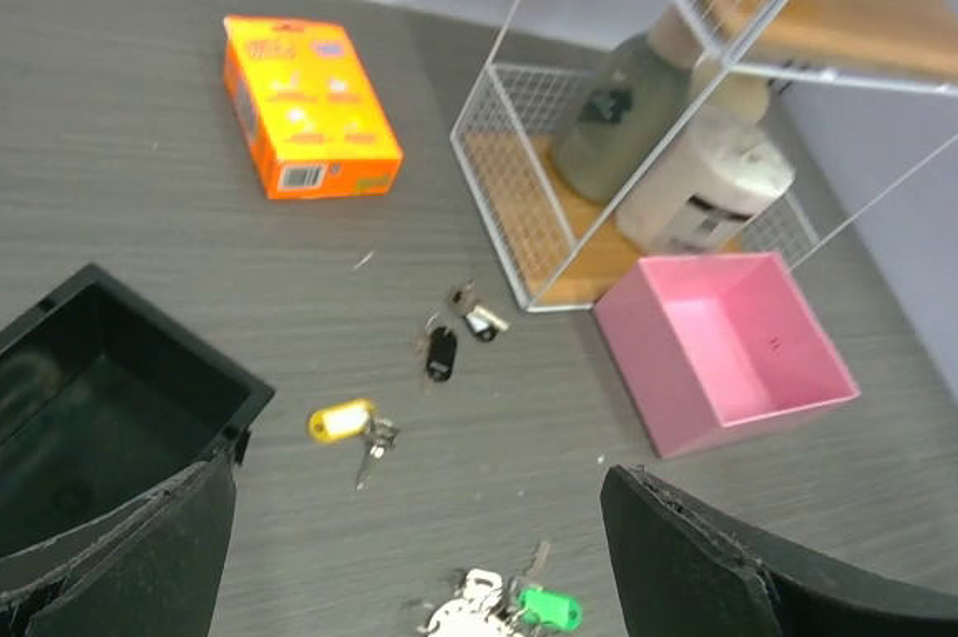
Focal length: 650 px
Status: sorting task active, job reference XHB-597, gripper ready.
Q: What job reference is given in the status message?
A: The job reference is XHB-597.
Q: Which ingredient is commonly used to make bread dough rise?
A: Yeast
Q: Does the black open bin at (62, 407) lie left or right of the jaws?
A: Looks like left.
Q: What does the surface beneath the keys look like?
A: It is a grey surface with a streaked, wood-like grain.
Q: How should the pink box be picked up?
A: It should be gripped gently by one of its upright walls and kept level.
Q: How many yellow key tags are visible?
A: There is one yellow key tag visible.
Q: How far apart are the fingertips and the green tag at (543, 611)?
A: That's about 310 mm.
